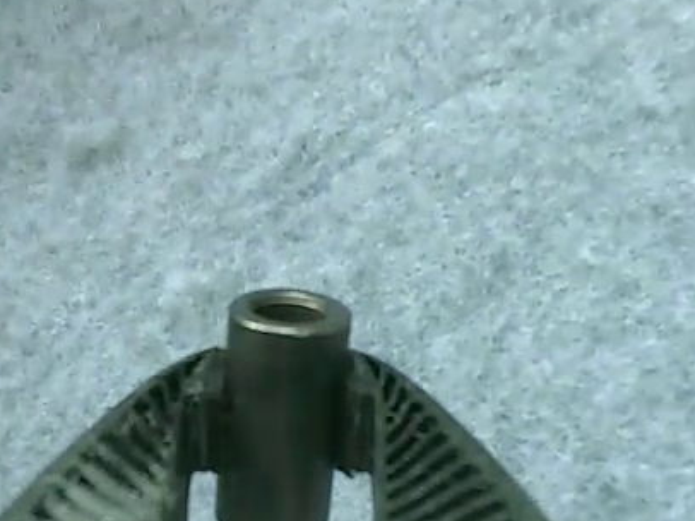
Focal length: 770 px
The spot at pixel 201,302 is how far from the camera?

I'd estimate 0.178m.

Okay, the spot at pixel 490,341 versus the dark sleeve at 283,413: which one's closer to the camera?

The dark sleeve at 283,413.

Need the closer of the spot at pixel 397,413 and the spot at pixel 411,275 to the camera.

Pretty sure it's the spot at pixel 397,413.

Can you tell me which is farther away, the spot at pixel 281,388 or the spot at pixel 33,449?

Looks like the spot at pixel 33,449.

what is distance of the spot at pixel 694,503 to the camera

0.149m or so.

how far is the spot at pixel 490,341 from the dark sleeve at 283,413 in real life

Close to 0.064m.

